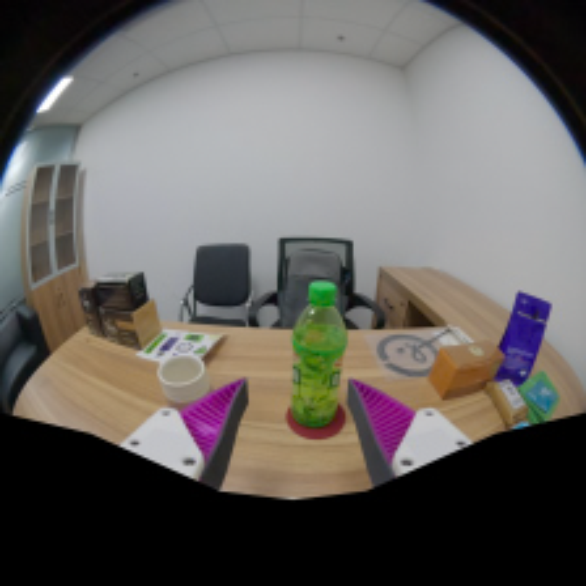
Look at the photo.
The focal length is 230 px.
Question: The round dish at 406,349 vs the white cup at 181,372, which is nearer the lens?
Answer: The white cup

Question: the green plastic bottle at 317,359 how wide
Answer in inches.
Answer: 2.0 in

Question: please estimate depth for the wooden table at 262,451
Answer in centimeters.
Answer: 24.1 cm

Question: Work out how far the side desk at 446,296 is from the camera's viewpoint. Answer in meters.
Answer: 0.792 m

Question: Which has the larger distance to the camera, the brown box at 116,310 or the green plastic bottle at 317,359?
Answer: The brown box

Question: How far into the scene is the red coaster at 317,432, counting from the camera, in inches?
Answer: 10.7 in

